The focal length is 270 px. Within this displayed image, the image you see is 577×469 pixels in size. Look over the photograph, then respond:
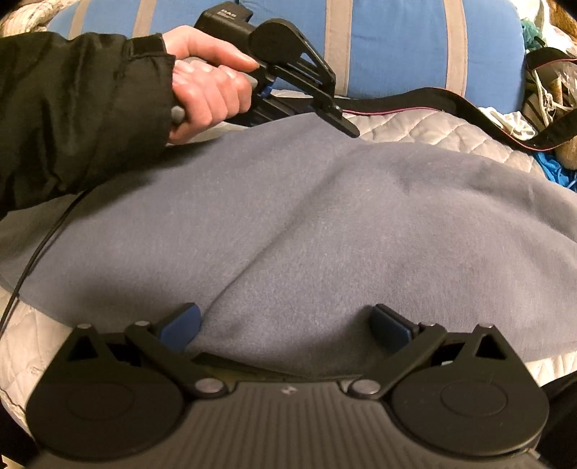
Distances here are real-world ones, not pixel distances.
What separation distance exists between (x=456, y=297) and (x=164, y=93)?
0.205 m

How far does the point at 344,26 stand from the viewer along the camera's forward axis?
0.330 meters

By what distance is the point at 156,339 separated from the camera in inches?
2.97

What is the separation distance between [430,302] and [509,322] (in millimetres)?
58

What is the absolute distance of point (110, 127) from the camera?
11.4 cm

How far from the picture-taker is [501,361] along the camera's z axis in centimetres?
5.2

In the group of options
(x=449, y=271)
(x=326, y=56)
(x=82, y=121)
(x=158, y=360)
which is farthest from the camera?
(x=326, y=56)

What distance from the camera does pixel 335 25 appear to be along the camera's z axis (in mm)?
332

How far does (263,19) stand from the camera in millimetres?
345

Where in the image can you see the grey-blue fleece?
[307, 224]

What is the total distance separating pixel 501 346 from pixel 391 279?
75 millimetres

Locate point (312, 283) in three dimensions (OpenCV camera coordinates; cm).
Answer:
(1.3, 1.9, 12.9)

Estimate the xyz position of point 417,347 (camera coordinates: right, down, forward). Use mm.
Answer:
(41, 32, 72)

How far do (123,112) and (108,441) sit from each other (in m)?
0.149

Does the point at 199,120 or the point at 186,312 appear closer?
the point at 186,312

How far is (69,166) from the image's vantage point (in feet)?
0.357

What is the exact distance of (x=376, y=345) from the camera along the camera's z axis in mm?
113

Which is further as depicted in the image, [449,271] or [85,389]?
[449,271]
